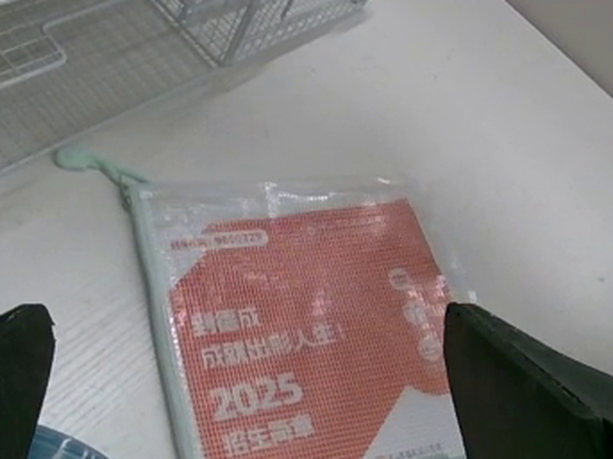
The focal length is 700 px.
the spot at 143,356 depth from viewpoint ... 40 centimetres
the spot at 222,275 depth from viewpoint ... 45 centimetres
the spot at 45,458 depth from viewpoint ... 30 centimetres
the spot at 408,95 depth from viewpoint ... 62 centimetres
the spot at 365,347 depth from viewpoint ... 46 centimetres
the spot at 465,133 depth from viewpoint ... 62 centimetres
